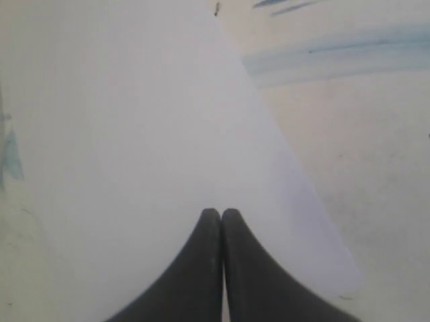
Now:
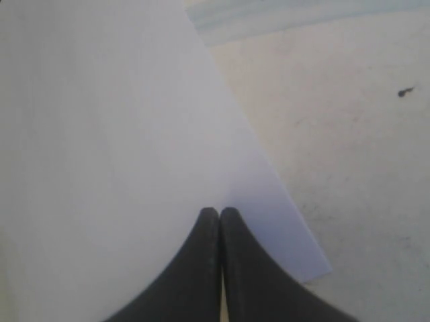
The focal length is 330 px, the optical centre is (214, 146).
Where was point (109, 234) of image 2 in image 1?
[173, 254]
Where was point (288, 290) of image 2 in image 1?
on the gripper
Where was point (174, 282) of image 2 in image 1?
on the gripper
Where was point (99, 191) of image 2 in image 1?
[165, 216]
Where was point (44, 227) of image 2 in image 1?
[111, 246]
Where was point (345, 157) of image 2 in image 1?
[393, 196]
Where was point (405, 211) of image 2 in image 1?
out of view
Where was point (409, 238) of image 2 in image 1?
out of view
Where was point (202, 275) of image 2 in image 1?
on the gripper
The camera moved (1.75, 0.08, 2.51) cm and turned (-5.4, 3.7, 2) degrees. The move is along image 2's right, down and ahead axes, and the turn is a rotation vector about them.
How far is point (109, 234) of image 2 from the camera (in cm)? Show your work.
Same point in image 1: (173, 254)
Lens distortion: small
Corrected for the turn = (173, 254) rotated by (5.4, -3.7, -2) degrees = (156, 223)
Disparity in x = 156 - 109 = 47 px
Pixels from centre = 156 - 214 = -58 px
Depth = (focal length · move right - pixels from centre · move ahead) / disparity = (330 · 1.75 - (-58) · 2.51) / 47 = (577.5 - (-145.58)) / 47 = 723.08 / 47 = 15.4 cm
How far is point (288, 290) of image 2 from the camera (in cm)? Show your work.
Same point in image 1: it moves with the camera, so can't triangulate
Depth by eye ≈ 6.8 cm
